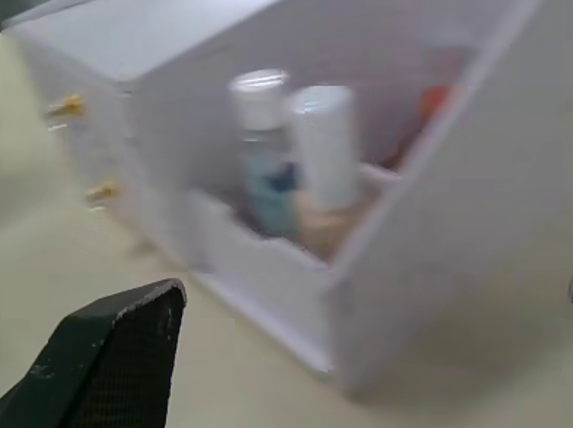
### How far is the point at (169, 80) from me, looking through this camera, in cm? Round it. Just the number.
26

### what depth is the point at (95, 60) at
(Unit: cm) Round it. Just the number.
28

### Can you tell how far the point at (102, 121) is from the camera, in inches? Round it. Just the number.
12

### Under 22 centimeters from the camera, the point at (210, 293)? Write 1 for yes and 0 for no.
0

